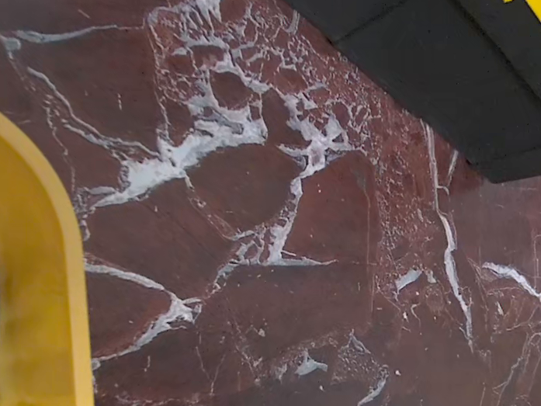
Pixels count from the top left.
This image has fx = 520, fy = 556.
So how far away from us is the storage box seen at (72,229) in this picture? Round it. Write numbers in words.
Answer:
eighteen centimetres
So how far away from us is the surface at (105,8) in this picture? Round it. Write numbers in words.
Answer:
twenty-eight centimetres
So how far away from us is the surface at (232,212) in this picture? Round it. Write numbers in words.
Answer:
thirty centimetres
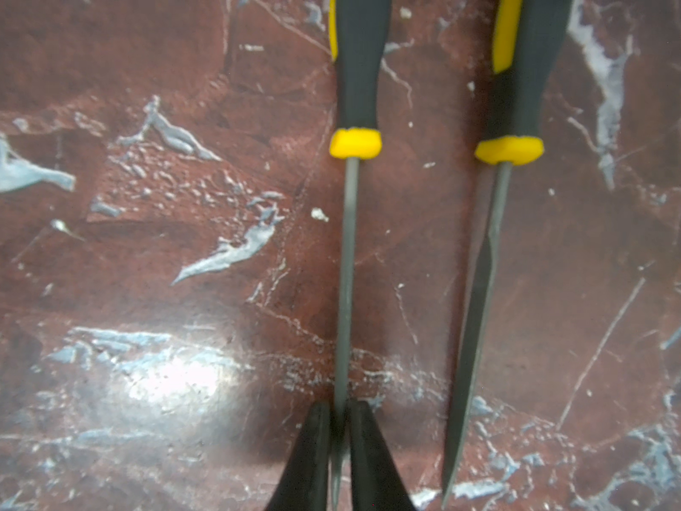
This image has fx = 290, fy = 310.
So how far away from us is the surface at (584,184) in this picture? Round it. Write numbers in words.
Answer:
ten centimetres
So how far away from us is the marble table seen at (113,310) in this picture? Round it. Write numbers in words.
Answer:
nine centimetres
So how far away from us is the surface at (177,57) in this picture? Round it. Write numbers in words.
Answer:
eight centimetres
